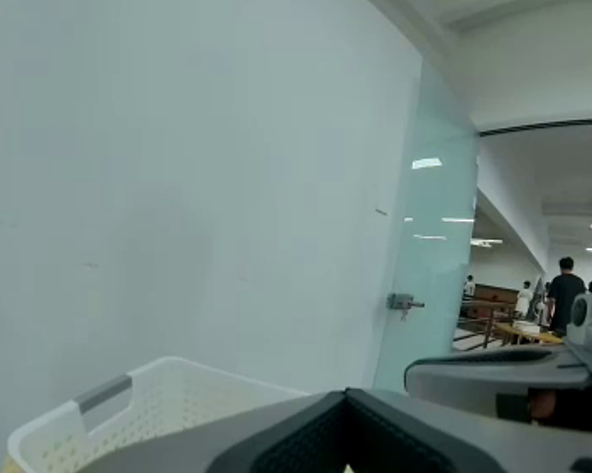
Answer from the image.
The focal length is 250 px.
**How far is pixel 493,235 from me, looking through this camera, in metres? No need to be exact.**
3.25 metres

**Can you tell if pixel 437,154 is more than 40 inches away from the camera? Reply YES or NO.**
YES

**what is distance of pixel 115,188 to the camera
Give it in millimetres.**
644 millimetres

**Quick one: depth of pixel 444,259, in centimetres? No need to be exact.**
135 centimetres

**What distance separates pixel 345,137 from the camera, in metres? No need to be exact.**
1.04 metres

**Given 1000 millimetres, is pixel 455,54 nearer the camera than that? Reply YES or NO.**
NO

